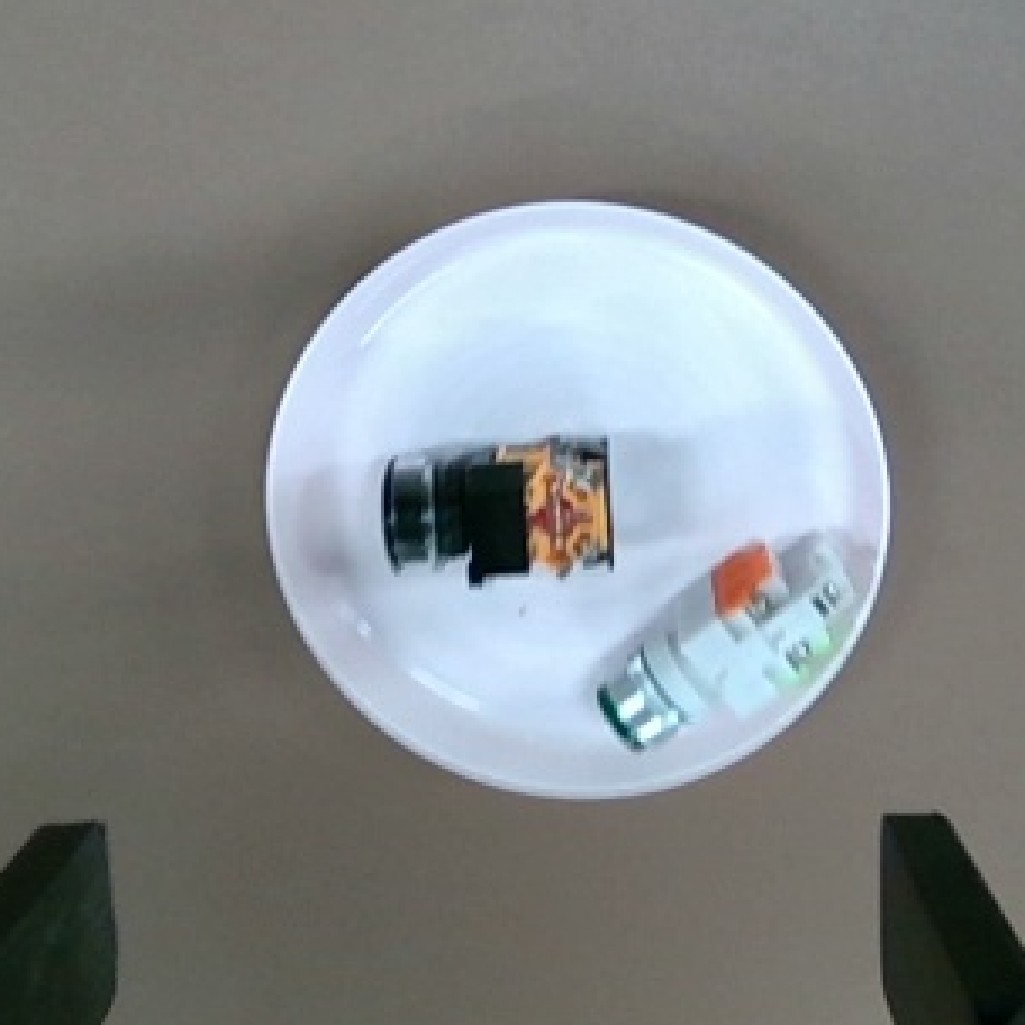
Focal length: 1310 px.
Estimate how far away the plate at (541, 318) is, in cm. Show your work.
Real size ≈ 18.6 cm
Opposite edges: (268, 500), (888, 500)
Size in pixels = 888 − 268 = 620 px
Depth = focal length × real size / size in pixels = 1310 × 18.6 / 620 = 39.3 cm
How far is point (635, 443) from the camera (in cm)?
39.8
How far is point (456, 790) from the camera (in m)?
0.430
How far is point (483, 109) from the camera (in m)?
0.382
